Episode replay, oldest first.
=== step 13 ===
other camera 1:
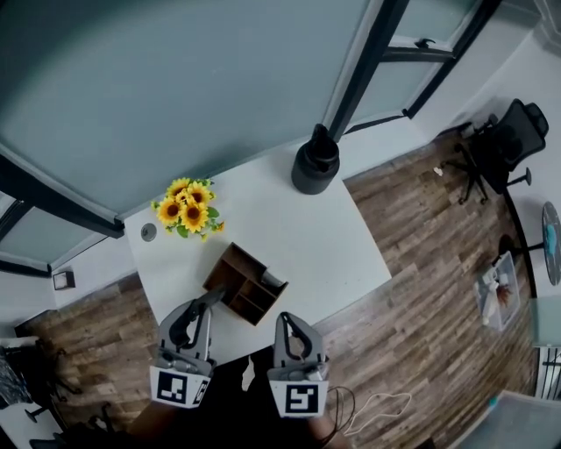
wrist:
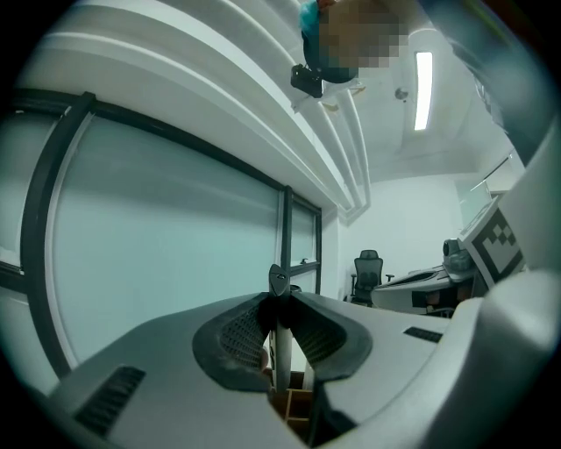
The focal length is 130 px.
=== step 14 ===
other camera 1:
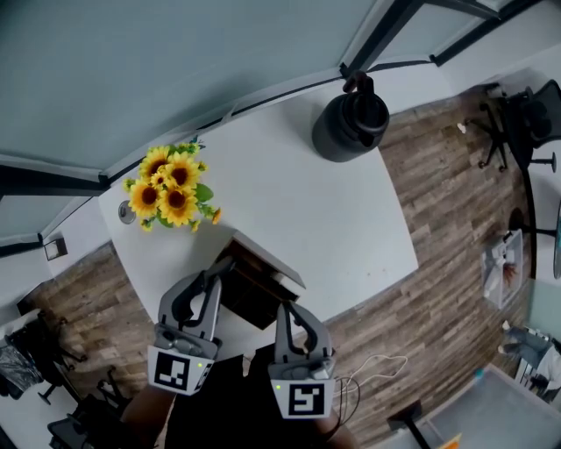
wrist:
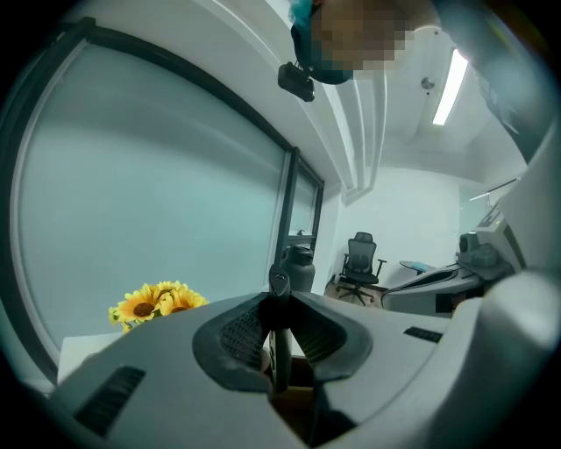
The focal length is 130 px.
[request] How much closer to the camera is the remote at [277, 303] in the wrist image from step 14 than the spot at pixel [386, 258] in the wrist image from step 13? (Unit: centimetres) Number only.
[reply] 200.7
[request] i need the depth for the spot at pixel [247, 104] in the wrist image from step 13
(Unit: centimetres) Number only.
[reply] 64.4
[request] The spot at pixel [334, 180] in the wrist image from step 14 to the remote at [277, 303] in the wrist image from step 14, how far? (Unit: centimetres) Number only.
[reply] 197.9
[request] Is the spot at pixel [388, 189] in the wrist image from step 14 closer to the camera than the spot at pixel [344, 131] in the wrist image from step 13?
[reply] no
